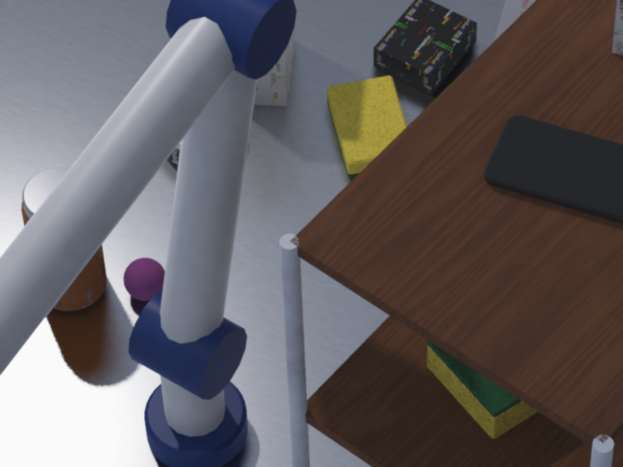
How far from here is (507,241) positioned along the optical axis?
211.7 centimetres

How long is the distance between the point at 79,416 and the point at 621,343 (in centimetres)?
72.7

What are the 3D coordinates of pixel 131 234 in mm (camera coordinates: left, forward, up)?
(183, 2744, -1)

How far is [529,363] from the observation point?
6.716ft

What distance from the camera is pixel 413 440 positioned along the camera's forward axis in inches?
90.14

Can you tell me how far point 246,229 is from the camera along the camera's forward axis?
2744 mm

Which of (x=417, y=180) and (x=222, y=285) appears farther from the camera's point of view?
(x=222, y=285)

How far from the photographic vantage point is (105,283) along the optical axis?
2.694 meters

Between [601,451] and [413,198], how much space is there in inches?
10.76

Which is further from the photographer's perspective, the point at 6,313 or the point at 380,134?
the point at 380,134

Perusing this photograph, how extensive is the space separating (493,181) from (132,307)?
643mm

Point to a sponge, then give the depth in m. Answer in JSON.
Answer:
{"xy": [364, 119], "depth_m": 2.795}

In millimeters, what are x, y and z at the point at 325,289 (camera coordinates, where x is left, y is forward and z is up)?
(-14, 2696, -56)

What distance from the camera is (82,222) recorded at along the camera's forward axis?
214.0 centimetres

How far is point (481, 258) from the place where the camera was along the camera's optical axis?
2.108m

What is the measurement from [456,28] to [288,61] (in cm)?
18.4

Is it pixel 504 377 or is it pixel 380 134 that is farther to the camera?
pixel 380 134

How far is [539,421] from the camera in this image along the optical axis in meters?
2.298
